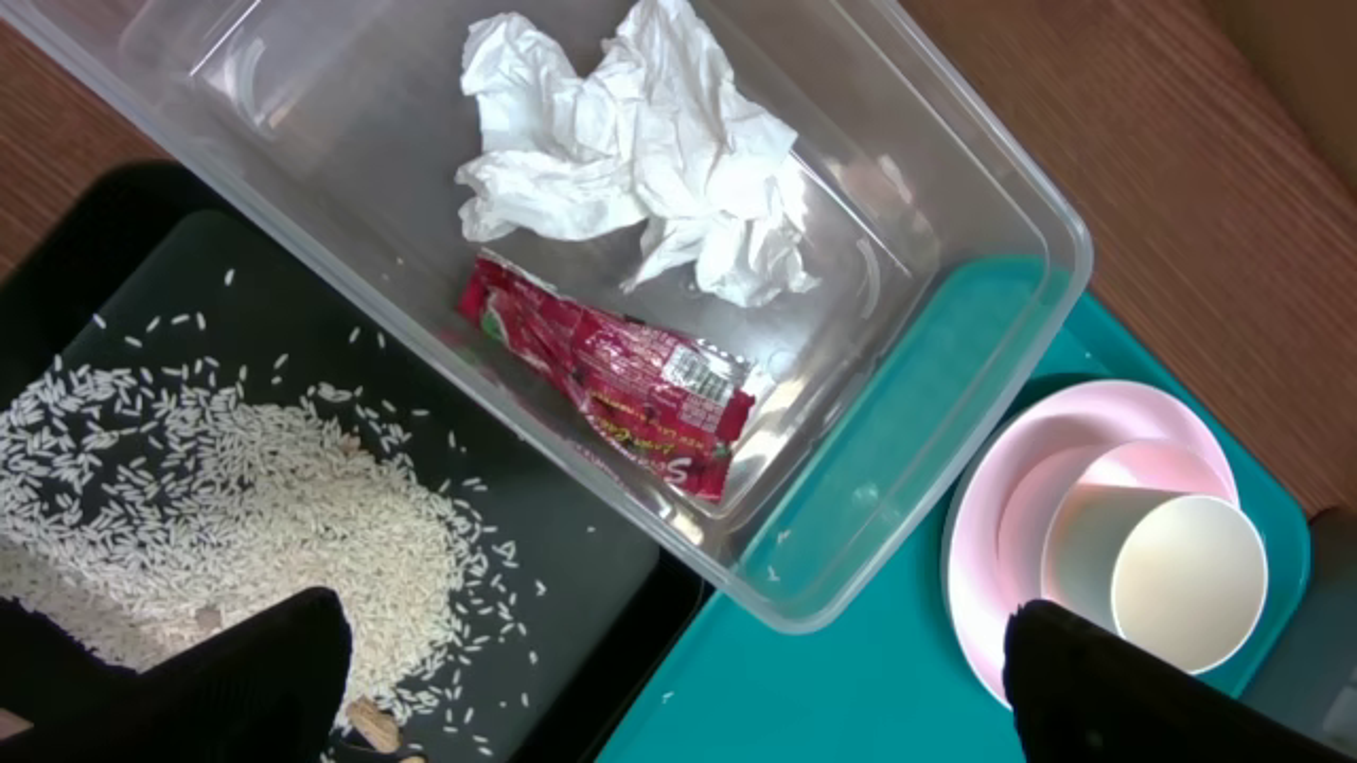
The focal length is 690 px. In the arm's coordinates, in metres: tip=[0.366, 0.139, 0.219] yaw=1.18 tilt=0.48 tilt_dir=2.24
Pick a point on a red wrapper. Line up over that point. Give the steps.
Red wrapper: pixel (647, 382)
Spot straight below the gripper: (579, 471)
Offset right in the picture ≈ 0.038 m
Offset up in the picture ≈ 0.025 m
Picture right, in the arm's axes = (cos(yaw), sin(yaw)) = (cos(1.18), sin(1.18)) = (0.381, 0.925)
Picture up, in the arm's axes = (-sin(yaw), cos(yaw)) = (-0.925, 0.381)
Move = offset right × picture right + offset up × picture up = 0.038 × (0.381, 0.925) + 0.025 × (-0.925, 0.381) = (-0.009, 0.045) m
Target = tip + move = (0.366, 0.139) + (-0.009, 0.045) = (0.357, 0.184) m
Distance to move = √((-0.009)² + 0.045²) = 0.046 m
Already lined up (within 0.02 m)? 0.046 ≥ 0.02, so no
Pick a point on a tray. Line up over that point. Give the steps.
Tray: pixel (855, 691)
Spot straight below the gripper: (579, 471)
Offset right in the picture ≈ 0.151 m
Offset up in the picture ≈ -0.137 m
Picture right, in the arm's axes = (cos(yaw), sin(yaw)) = (cos(1.18), sin(1.18)) = (0.381, 0.925)
Picture up, in the arm's axes = (-sin(yaw), cos(yaw)) = (-0.925, 0.381)
Move = offset right × picture right + offset up × picture up = 0.151 × (0.381, 0.925) + (-0.137) × (-0.925, 0.381) = (0.184, 0.087) m
Target = tip + move = (0.366, 0.139) + (0.184, 0.087) = (0.550, 0.226) m
Distance to move = √(0.184² + 0.087²) = 0.204 m
Already lined up (within 0.02 m)? 0.204 ≥ 0.02, so no
